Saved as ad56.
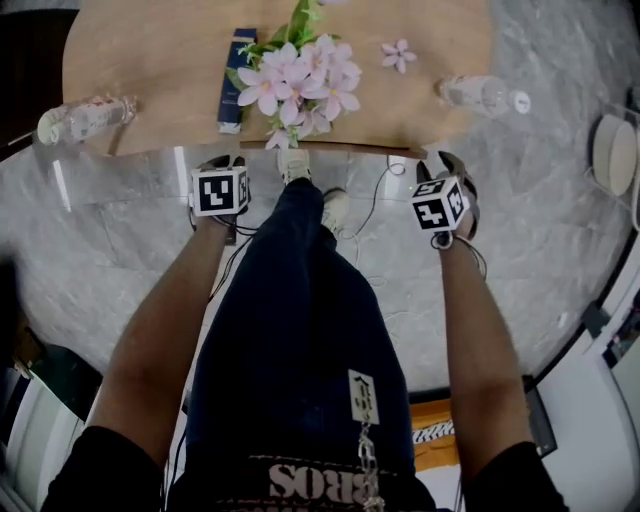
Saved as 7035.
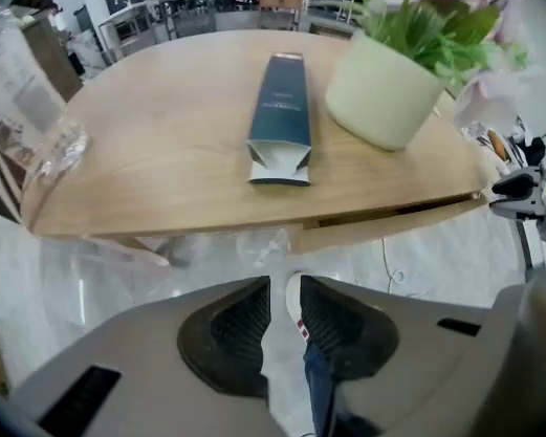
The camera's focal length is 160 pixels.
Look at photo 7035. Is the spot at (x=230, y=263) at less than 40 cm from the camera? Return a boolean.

false

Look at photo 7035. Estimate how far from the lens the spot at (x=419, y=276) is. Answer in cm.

about 52.2 cm

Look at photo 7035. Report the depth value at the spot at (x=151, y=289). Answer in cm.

about 48.8 cm

